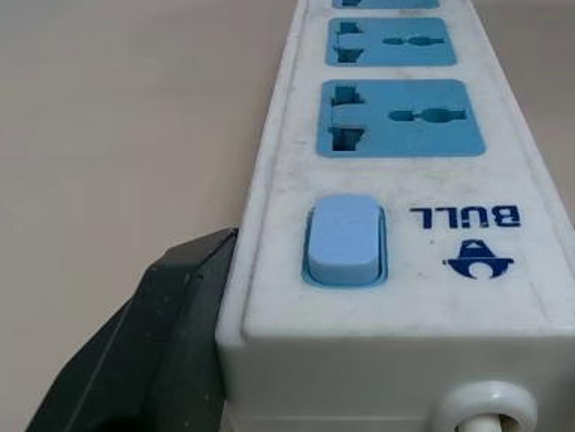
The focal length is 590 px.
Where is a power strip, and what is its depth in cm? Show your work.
Location: (409, 192)
Opposite edges: (240, 227), (562, 204)
Apparent size = √((562 − 240)² + (227 − 204)²) = 323 px
Real size ≈ 5.5 cm
Distance = focal length × real size / apparent size = 590 × 5.5 / 323 = 10.0 cm
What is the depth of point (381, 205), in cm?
10.1
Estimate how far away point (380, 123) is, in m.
0.124
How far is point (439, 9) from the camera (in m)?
0.182
